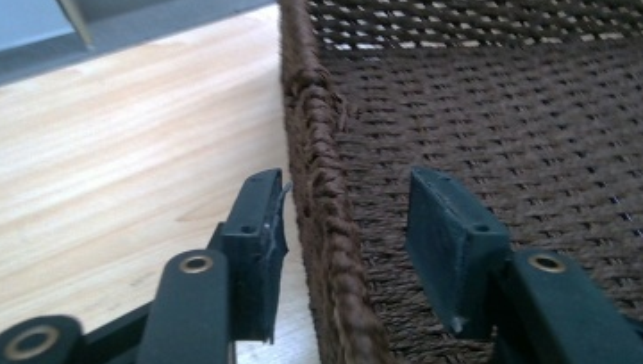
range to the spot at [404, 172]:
233 millimeters
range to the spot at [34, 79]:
292 millimeters
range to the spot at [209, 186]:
239 millimeters
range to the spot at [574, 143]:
253 millimeters
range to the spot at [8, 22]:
1118 millimeters
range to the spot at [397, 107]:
266 millimeters
